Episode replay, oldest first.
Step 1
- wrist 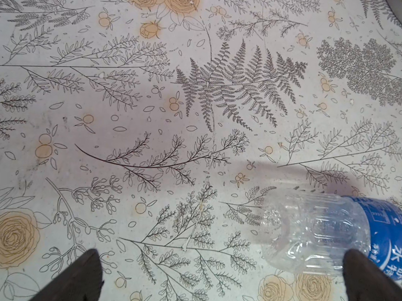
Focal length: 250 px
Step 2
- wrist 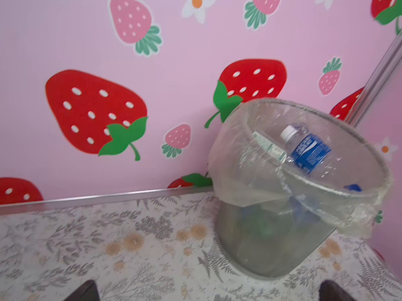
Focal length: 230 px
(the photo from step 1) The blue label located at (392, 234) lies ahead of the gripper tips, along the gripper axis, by 7.3 centimeters.
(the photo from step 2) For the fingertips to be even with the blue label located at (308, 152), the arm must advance 32.3 centimeters.
